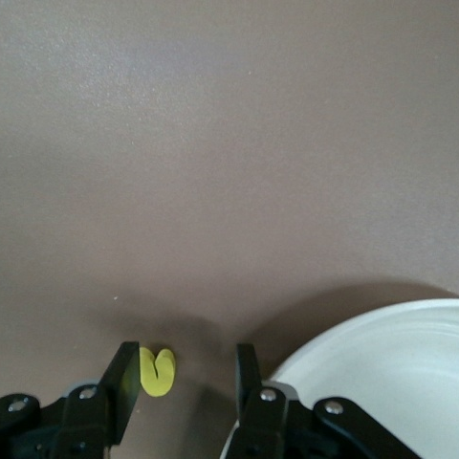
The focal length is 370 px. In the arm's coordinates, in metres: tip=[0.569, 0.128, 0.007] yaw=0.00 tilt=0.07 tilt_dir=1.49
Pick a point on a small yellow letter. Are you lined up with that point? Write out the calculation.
Small yellow letter: at (156, 371)
Spot straight below the gripper: (190, 355)
Gap right in the picture ~ -0.016 m
Gap up in the picture ~ -0.006 m
Picture right, in the arm's axes = (cos(yaw), sin(yaw)) = (cos(0.00), sin(0.00)) = (1.000, 0.000)
Picture up, in the arm's axes = (-sin(yaw), cos(yaw)) = (0.000, 1.000)
Move = gap right * picture right + gap up * picture up = -0.016 * (1.000, 0.000) + (-0.006) * (0.000, 1.000) = (-0.016, -0.006) m
Target = tip + move = (0.569, 0.128) + (-0.016, -0.006) = (0.553, 0.122) m
Distance to move = sqrt((-0.016)**2 + (-0.006)**2) = 0.017 m
Lined up (within 0.02 m)? 0.017 < 0.02, so yes
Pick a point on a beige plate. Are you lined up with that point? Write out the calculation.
Beige plate: at (403, 374)
Spot straight below the gripper: (190, 355)
Gap right in the picture ~ 0.100 m
Gap up in the picture ~ -0.010 m
Picture right, in the arm's axes = (cos(yaw), sin(yaw)) = (cos(0.00), sin(0.00)) = (1.000, 0.000)
Picture up, in the arm's axes = (-sin(yaw), cos(yaw)) = (0.000, 1.000)
Move = gap right * picture right + gap up * picture up = 0.100 * (1.000, 0.000) + (-0.010) * (0.000, 1.000) = (0.100, -0.010) m
Target = tip + move = (0.569, 0.128) + (0.100, -0.010) = (0.669, 0.118) m
Distance to move = sqrt(0.100**2 + (-0.010)**2) = 0.100 m
Lined up (within 0.02 m)? 0.100 >= 0.02, so no
